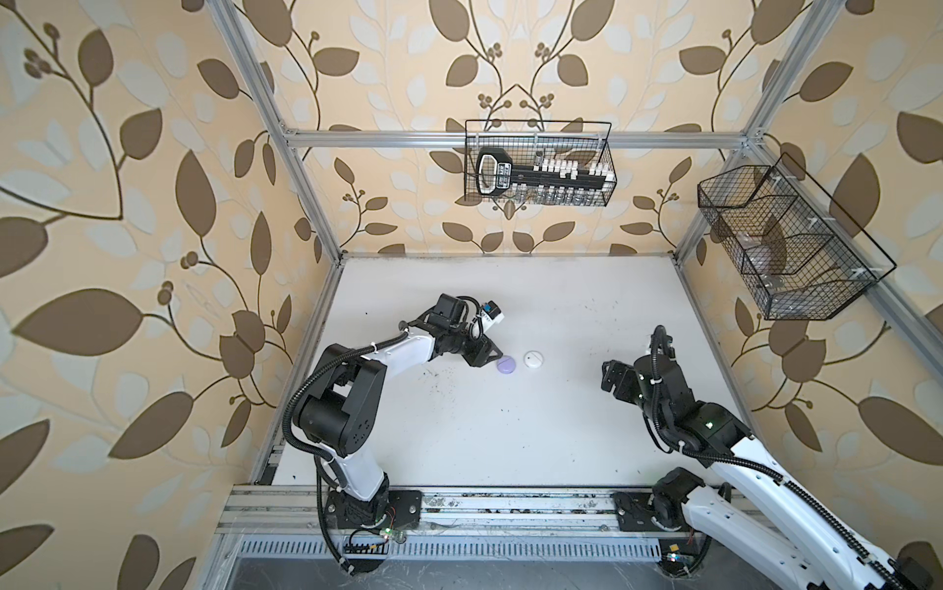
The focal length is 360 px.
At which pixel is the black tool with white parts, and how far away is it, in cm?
(497, 172), 84.7 cm
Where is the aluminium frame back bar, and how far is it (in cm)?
(291, 138), 93.2 cm
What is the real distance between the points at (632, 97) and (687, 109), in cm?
15.0
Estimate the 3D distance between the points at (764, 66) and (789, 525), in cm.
90.9
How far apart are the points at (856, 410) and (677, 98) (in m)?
0.748
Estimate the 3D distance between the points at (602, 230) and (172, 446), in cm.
117.5
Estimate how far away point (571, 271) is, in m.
1.225
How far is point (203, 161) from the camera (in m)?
0.697
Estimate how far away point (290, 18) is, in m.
0.756
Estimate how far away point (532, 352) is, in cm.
97.5
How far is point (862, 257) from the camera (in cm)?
64.2
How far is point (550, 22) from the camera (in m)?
0.752
